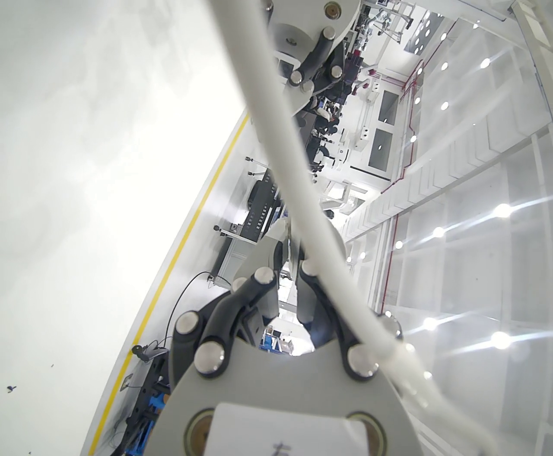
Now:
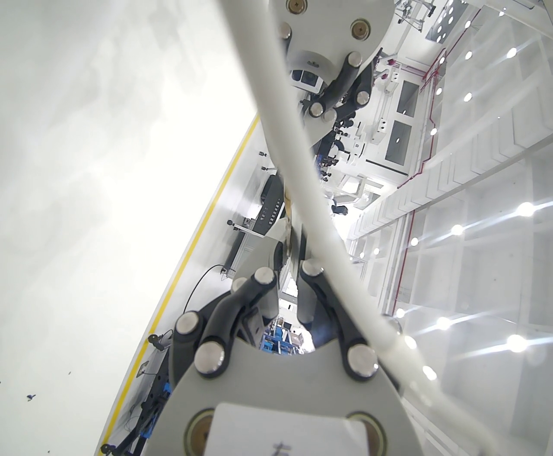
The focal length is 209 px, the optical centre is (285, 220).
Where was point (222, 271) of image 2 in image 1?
[208, 278]
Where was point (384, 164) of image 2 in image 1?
[367, 170]
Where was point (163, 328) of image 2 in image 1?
[147, 338]
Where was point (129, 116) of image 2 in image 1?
[117, 110]
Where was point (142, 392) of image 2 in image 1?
[127, 406]
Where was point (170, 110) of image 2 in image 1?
[158, 106]
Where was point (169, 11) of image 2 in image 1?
[158, 12]
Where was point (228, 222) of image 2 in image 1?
[214, 227]
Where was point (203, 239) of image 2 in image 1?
[190, 246]
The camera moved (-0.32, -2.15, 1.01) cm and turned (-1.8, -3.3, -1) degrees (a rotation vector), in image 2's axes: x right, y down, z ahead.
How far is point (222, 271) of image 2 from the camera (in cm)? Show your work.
Match in image 1: (208, 278)
Lens distortion: small
Corrected for the turn = (208, 278) rotated by (1.8, 3.3, 1) degrees = (221, 269)
Shift in y = 269 - 271 = -2 px, too small to triangulate
Depth by eye ≈ 304.4 cm
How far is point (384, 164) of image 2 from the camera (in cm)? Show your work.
Match in image 1: (367, 170)
Lens distortion: small
Corrected for the turn = (367, 170) rotated by (1.8, 3.3, 1) degrees = (383, 163)
Shift in x = 383 - 384 = -1 px, too small to triangulate
Depth by eye ≈ 617.6 cm
